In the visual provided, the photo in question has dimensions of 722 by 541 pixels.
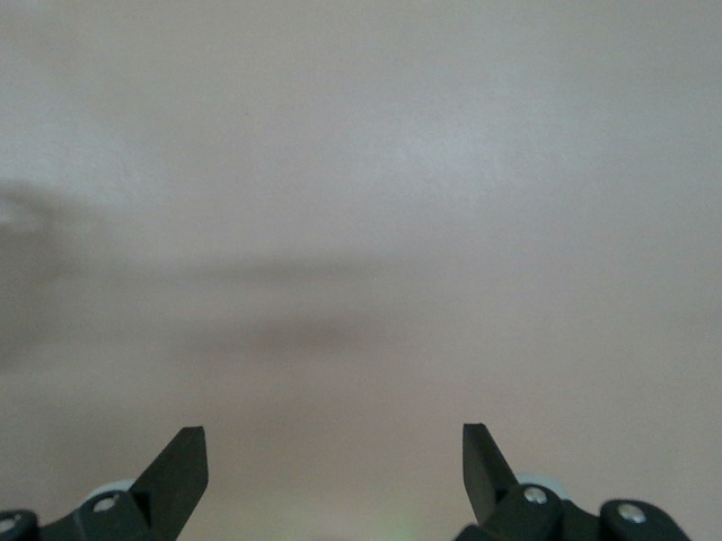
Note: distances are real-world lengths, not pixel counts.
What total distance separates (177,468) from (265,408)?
560mm

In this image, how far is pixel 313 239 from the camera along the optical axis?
61.2cm

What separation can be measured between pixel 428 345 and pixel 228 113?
16.74 inches

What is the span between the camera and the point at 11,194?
614 millimetres

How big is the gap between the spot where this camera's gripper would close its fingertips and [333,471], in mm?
569

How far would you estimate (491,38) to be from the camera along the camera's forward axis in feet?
1.823

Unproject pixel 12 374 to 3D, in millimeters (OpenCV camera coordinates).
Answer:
(-535, 157, 660)

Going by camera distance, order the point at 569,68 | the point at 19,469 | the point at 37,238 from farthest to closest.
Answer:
the point at 19,469
the point at 37,238
the point at 569,68

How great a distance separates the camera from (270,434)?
0.665 m

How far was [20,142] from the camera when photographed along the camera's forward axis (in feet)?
1.974

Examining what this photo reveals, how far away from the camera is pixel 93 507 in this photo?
10.3 centimetres

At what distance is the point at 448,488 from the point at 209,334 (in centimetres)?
43.4

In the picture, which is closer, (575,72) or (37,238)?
(575,72)

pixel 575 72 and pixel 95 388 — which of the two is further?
pixel 95 388

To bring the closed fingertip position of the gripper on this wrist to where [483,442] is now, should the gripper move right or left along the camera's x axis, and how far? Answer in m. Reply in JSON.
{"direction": "right", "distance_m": 0.047}

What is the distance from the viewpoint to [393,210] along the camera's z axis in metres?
0.600

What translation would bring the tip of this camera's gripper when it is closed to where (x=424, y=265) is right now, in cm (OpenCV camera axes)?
(9.6, -6.9, 44.8)

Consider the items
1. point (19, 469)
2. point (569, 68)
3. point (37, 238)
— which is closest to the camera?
point (569, 68)

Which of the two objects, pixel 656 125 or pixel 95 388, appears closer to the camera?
pixel 656 125

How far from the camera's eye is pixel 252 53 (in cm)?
57.1

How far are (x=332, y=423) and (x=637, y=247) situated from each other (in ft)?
1.653

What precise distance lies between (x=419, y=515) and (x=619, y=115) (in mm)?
649

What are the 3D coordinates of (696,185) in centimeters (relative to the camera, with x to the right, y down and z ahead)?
(44.4, -11.6, 57.7)

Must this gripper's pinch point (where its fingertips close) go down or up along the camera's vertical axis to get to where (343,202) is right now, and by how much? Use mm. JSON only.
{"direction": "up", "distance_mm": 156}

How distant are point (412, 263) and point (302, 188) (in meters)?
0.183

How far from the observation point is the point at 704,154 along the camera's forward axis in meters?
0.570

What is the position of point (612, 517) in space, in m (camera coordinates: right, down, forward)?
(0.054, 0.053, 0.094)
